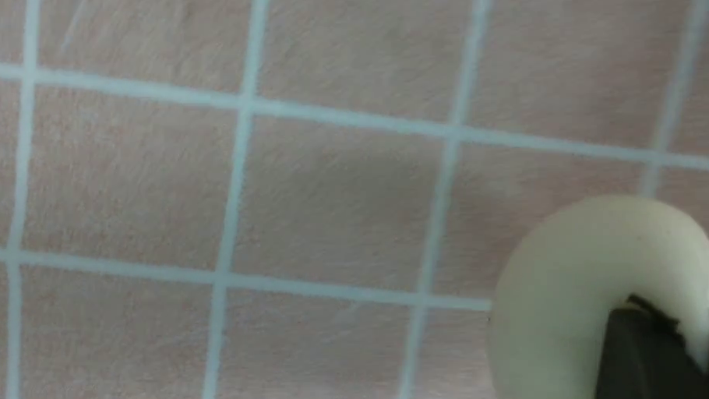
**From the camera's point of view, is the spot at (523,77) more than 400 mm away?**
no

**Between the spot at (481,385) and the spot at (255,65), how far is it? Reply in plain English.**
Around 96 mm, point to point.

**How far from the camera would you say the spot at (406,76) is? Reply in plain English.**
It's roughly 160 mm from the lens.

